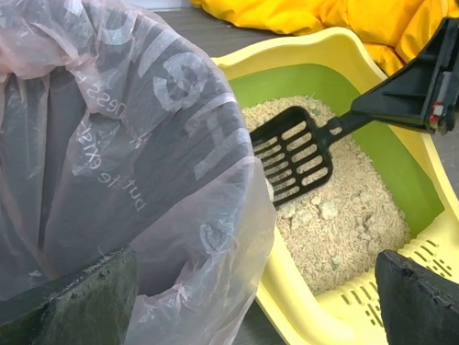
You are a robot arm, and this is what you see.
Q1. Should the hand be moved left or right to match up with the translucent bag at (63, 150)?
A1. left

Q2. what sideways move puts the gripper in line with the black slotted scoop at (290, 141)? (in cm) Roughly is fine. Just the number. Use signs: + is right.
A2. +4

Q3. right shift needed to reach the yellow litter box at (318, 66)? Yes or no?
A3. Yes

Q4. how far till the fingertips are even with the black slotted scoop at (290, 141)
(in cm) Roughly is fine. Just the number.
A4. 28

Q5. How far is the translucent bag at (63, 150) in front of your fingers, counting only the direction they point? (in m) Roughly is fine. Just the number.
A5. 0.14

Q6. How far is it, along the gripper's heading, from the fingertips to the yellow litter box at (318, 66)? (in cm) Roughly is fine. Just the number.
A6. 40

